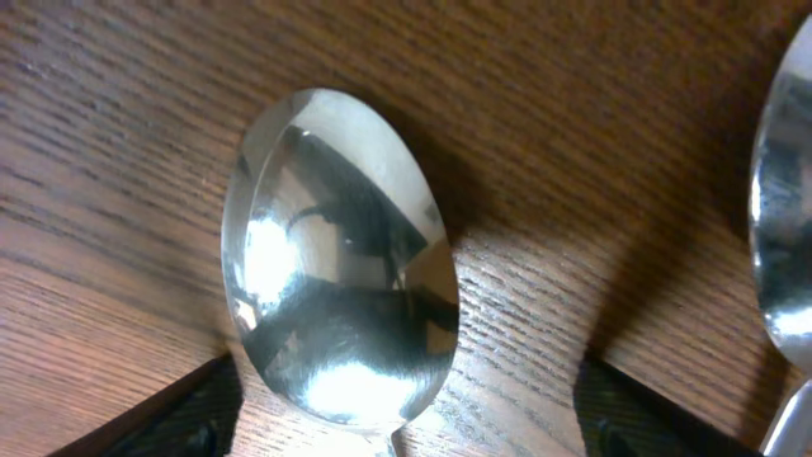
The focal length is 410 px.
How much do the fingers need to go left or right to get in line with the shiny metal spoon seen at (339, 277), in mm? 11 left
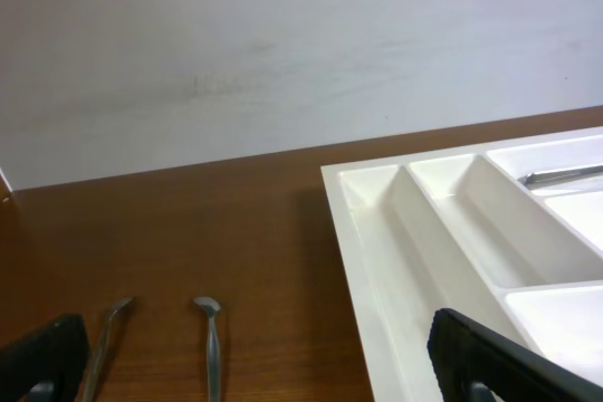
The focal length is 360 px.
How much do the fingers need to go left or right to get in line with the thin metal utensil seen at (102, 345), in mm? 138 left
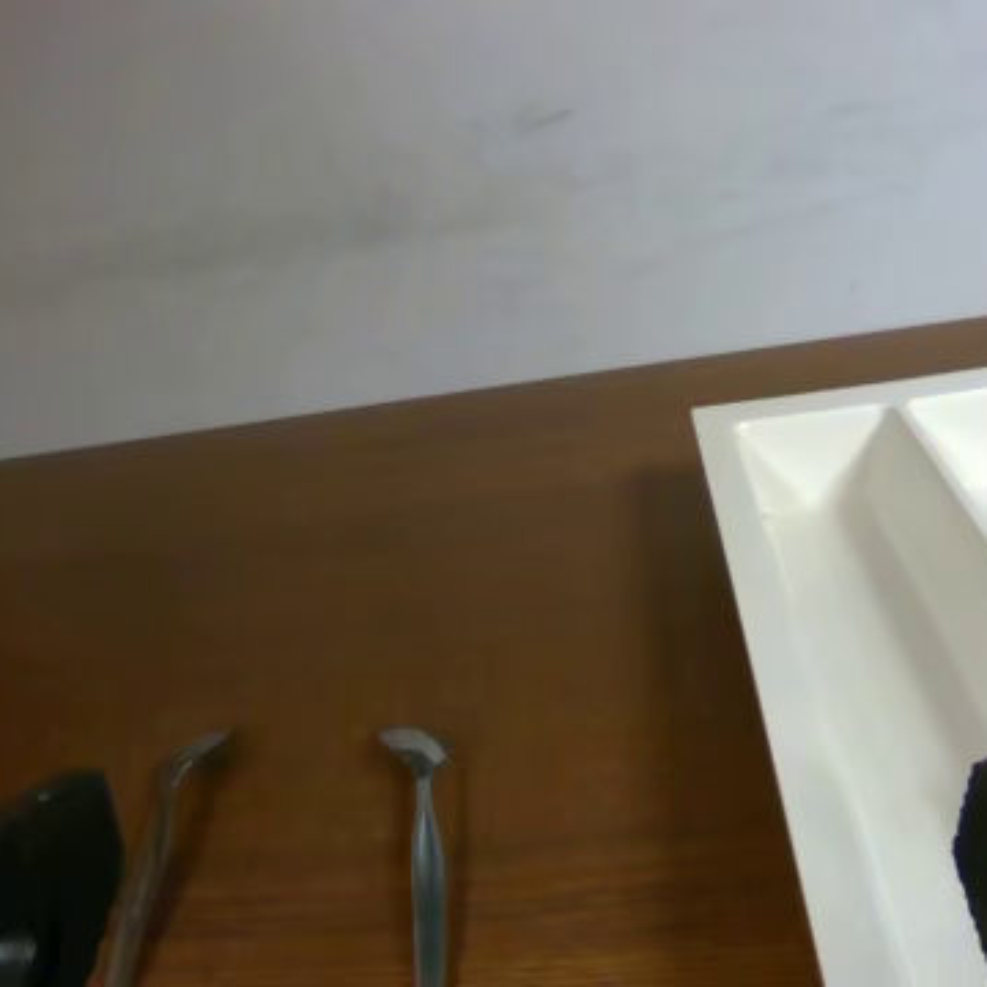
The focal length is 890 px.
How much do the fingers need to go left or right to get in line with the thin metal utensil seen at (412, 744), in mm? 50 left
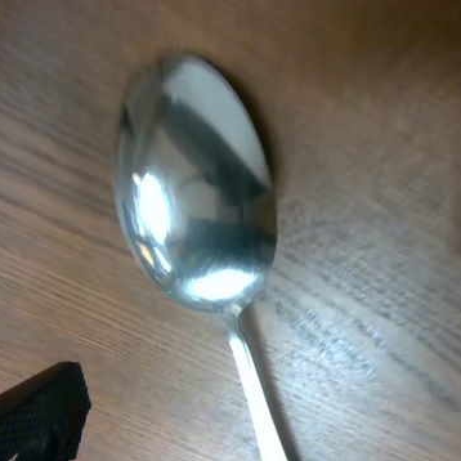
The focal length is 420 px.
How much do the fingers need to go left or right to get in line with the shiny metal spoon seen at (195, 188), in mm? 21 left
